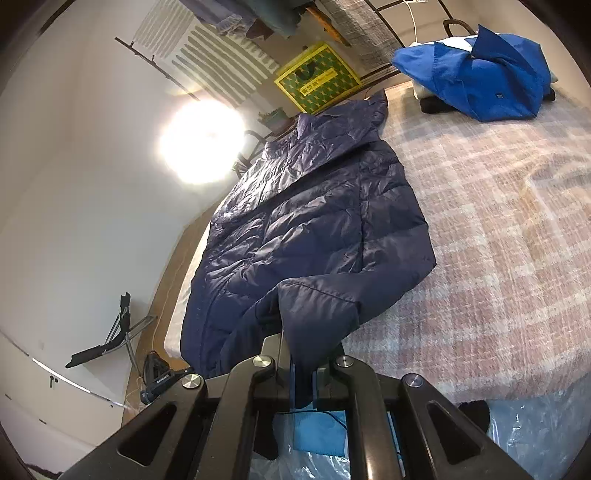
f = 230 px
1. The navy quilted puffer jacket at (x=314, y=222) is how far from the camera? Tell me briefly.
Roughly 11.7 inches from the viewpoint.
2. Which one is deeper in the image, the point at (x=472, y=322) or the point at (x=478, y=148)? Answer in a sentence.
I think the point at (x=478, y=148).
